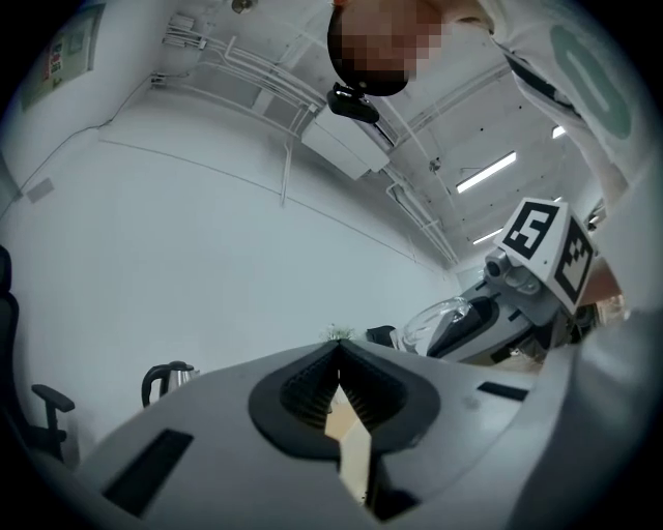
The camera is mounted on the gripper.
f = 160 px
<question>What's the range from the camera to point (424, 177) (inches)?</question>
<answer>The camera is 101.4 in from point (424, 177).</answer>
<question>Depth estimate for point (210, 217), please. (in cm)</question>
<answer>Roughly 72.3 cm from the viewpoint.</answer>
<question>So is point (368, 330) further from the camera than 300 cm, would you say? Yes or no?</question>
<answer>no</answer>
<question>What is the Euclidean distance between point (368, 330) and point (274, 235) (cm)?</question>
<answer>approx 98.9 cm</answer>
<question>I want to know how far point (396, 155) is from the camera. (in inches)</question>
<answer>Somewhere near 86.6 in.</answer>
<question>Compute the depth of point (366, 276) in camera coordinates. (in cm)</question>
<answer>Its depth is about 144.3 cm.</answer>
